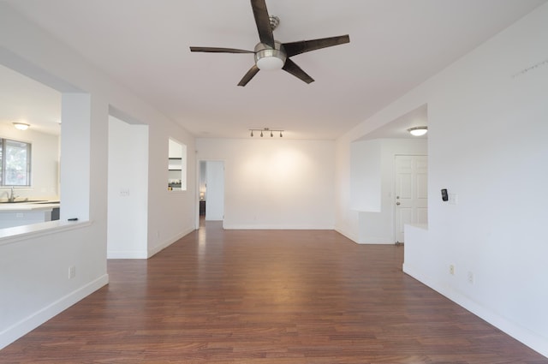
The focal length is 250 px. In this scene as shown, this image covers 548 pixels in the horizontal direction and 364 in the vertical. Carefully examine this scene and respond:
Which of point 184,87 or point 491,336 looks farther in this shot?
point 184,87

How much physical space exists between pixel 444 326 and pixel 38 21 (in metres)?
4.45

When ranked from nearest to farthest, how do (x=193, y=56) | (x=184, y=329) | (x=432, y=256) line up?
(x=184, y=329), (x=193, y=56), (x=432, y=256)

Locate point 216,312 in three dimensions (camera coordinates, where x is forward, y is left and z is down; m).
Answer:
(2.46, 0.57, 1.29)

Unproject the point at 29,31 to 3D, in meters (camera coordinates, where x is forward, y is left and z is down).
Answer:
(2.09, 2.06, -1.27)

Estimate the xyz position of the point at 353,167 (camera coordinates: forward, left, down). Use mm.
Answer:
(6086, -1941, -357)

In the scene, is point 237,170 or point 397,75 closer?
point 397,75

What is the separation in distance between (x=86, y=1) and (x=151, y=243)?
3.64 m

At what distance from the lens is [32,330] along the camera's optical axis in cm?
212

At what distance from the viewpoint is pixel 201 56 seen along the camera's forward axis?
263cm

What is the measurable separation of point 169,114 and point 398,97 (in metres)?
4.09

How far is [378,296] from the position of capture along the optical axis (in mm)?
2857

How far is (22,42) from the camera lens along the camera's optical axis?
204 cm

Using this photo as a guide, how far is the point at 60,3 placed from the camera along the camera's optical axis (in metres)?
1.90

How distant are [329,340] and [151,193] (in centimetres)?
370

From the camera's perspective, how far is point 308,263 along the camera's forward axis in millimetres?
4094

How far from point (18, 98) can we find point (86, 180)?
95.5 inches

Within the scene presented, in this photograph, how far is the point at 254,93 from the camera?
370cm

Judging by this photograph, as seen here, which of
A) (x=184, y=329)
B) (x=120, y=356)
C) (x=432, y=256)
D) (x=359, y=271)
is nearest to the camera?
(x=120, y=356)

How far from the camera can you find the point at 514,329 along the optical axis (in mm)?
2094

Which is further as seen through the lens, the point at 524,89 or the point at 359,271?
the point at 359,271

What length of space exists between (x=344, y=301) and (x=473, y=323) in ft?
3.82

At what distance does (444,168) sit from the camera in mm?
2961
